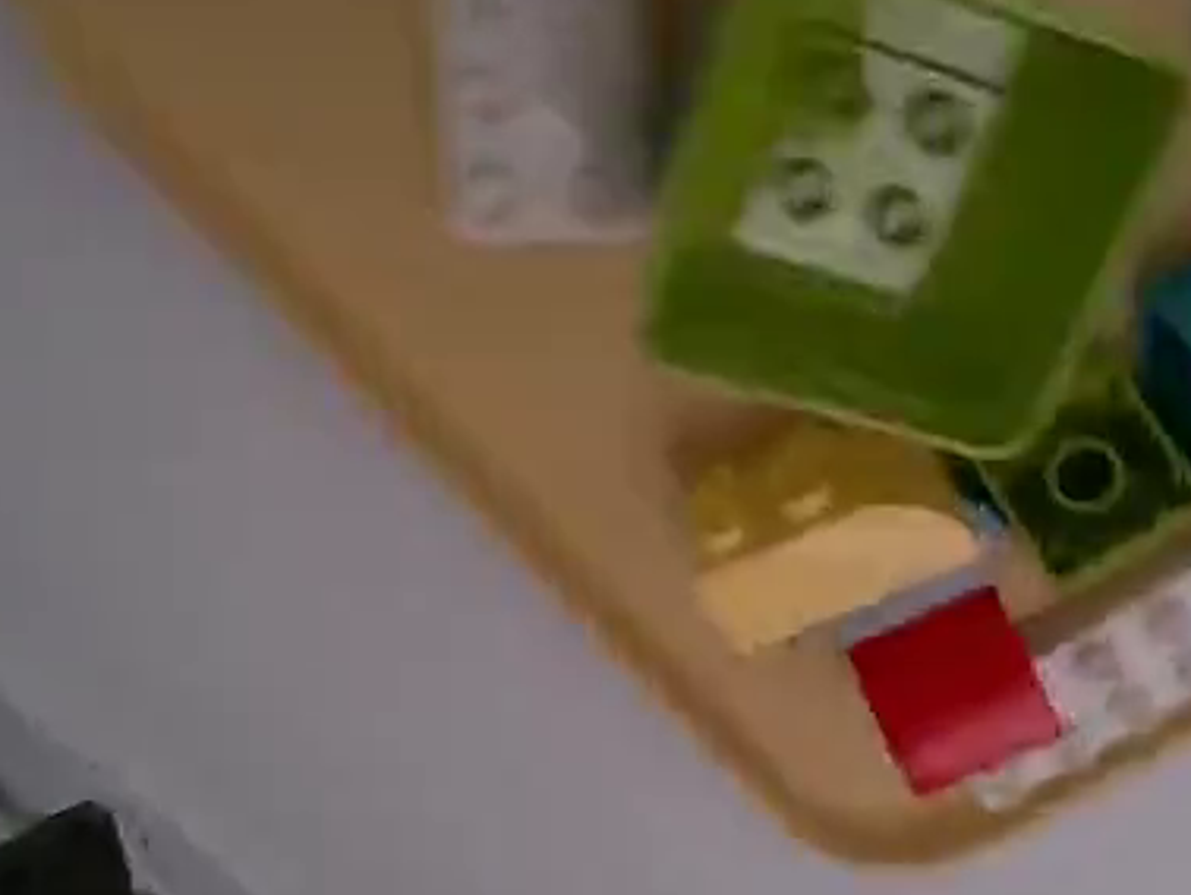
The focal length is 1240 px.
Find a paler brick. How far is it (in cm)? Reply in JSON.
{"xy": [845, 575], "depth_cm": 21.7}
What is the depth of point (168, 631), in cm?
25.1
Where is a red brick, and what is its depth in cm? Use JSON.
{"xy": [956, 688], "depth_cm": 23.9}
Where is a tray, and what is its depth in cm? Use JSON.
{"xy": [373, 300], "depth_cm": 21.6}
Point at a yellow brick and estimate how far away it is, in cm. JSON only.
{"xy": [798, 493], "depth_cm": 21.5}
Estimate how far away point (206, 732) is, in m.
0.264
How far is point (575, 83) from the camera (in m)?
0.197
